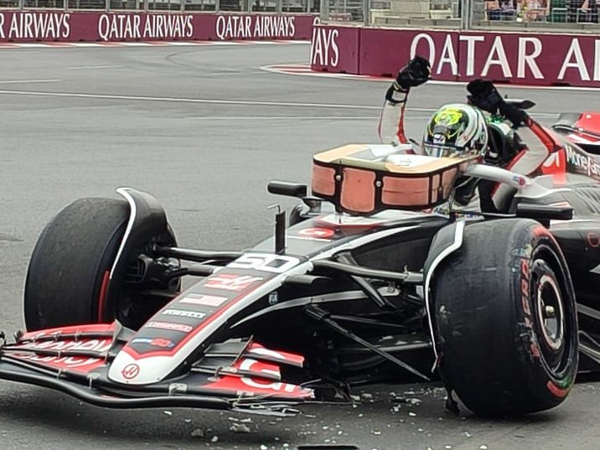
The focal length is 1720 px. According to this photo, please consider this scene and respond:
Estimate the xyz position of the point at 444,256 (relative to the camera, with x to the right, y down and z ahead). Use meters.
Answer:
(0.47, 0.10, 5.62)

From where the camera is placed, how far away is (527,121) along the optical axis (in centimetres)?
703

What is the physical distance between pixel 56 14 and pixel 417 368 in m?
32.3

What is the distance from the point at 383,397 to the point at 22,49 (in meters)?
28.4

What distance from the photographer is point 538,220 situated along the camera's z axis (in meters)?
6.49

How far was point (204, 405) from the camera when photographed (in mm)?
5099

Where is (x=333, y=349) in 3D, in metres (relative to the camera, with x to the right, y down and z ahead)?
(0.12, 0.43, 5.96)

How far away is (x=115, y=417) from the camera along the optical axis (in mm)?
5591

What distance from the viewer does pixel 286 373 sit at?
5.92 meters

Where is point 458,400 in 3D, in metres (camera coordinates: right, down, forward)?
(0.53, 0.59, 5.75)

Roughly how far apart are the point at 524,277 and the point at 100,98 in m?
15.4

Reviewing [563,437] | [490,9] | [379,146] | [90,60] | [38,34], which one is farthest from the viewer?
[38,34]

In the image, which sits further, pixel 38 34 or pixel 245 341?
pixel 38 34

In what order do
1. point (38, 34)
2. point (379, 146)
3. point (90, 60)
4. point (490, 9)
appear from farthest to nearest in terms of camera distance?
point (38, 34), point (90, 60), point (490, 9), point (379, 146)

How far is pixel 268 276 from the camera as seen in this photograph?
5.64m

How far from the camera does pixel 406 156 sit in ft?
21.3

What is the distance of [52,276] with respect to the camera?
6108 millimetres

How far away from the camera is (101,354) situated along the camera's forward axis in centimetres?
543

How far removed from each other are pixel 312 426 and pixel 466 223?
0.88 metres

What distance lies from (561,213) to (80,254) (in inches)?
72.7

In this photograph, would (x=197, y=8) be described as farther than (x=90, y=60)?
Yes

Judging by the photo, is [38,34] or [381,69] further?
[38,34]

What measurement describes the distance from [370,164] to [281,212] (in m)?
0.53
